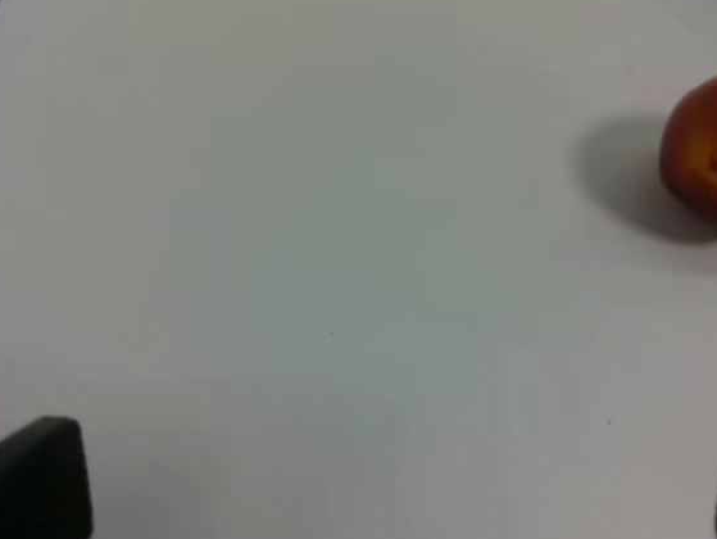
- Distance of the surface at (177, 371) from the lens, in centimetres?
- ~35.6 cm
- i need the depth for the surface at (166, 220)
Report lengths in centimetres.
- ~39.8 cm
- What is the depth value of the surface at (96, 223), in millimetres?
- ~397 mm
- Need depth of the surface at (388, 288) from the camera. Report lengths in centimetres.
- ~37.7 cm
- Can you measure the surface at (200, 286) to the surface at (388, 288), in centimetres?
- ~9.0 cm
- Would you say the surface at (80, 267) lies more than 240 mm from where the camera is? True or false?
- True
